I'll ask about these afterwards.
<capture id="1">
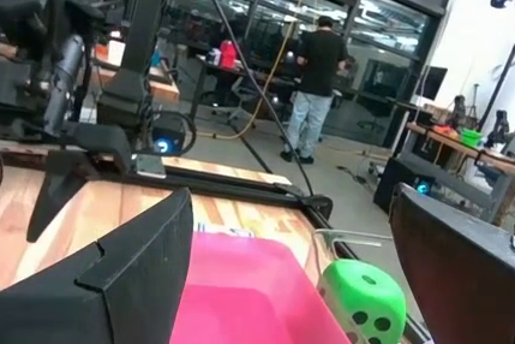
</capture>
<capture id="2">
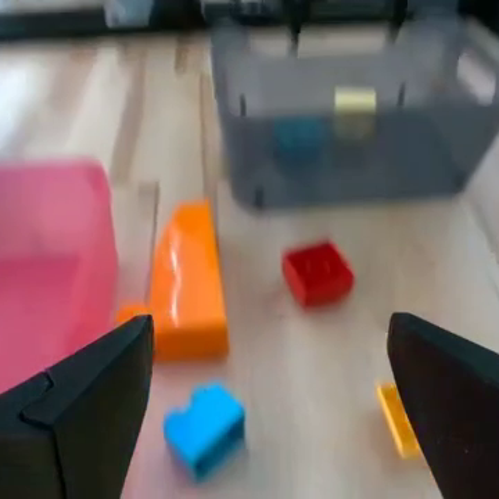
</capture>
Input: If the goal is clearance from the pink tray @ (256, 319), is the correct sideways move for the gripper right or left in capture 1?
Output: Right.
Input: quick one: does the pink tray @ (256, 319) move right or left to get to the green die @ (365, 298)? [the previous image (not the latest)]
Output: Right.
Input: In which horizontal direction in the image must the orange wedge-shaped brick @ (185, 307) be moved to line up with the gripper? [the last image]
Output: Right.
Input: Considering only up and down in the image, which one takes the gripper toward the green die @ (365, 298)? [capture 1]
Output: Down.
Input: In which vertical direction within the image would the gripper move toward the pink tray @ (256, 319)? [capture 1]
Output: Down.
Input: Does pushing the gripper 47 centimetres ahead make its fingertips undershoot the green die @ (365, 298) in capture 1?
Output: No.
